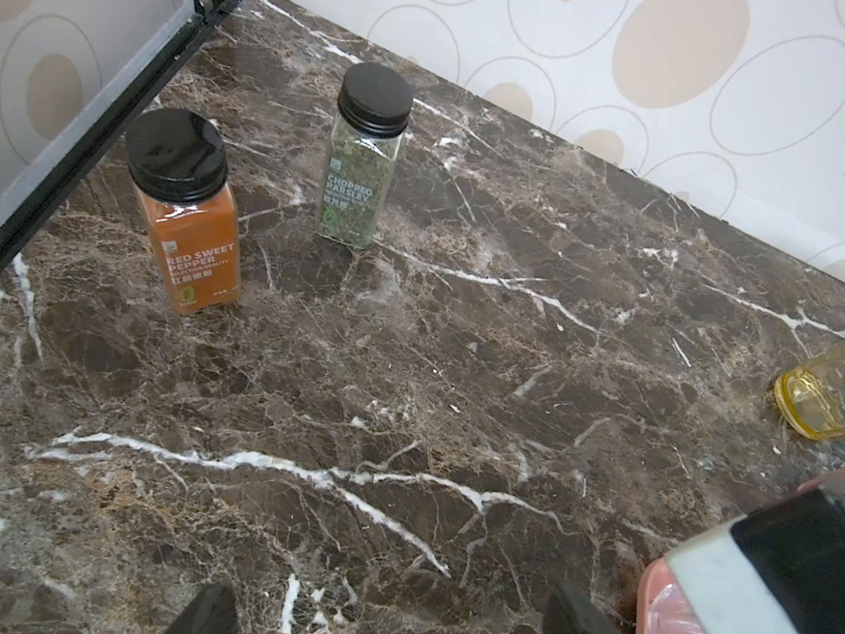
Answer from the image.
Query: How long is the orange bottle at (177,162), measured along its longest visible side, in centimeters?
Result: around 10.5 cm
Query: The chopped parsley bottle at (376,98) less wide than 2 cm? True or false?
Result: false
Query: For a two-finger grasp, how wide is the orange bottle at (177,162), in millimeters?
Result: Around 41 mm across.
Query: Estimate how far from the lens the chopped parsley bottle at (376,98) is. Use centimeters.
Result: Somewhere near 25.1 cm.
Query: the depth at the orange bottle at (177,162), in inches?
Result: Roughly 7.8 in.
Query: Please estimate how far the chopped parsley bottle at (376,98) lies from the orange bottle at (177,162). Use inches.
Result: Just about 4.6 in.
